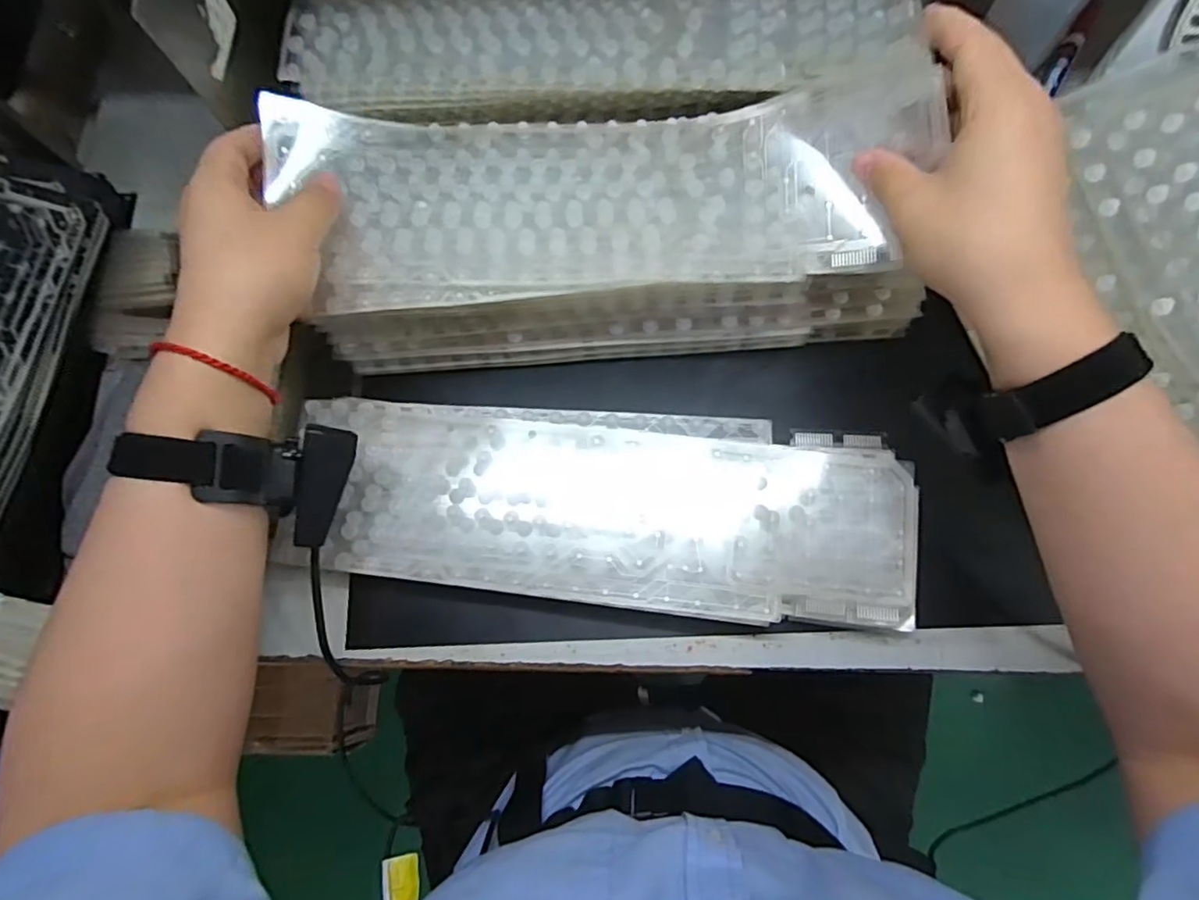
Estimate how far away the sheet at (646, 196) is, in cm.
34.8
